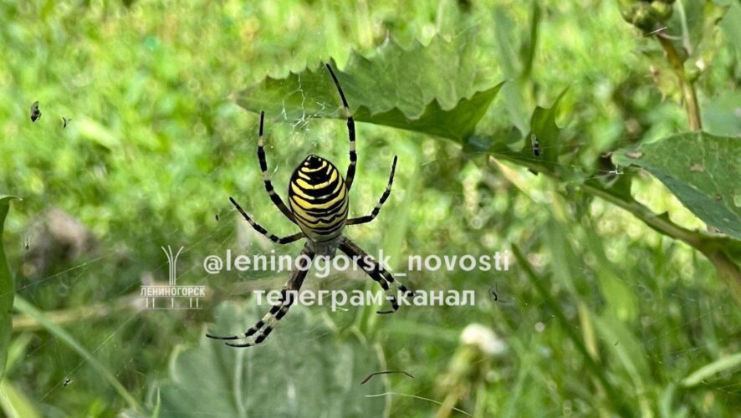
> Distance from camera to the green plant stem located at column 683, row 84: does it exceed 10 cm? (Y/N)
Y.
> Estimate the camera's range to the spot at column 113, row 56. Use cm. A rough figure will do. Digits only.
27
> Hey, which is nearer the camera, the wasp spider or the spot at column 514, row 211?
wasp spider
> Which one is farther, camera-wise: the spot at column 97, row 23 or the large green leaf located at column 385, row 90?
spot at column 97, row 23
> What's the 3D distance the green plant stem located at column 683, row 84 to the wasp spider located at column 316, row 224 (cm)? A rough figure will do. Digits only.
7
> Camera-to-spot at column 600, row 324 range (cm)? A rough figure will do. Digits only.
23
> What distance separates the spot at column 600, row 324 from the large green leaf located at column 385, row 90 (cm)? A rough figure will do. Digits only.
6
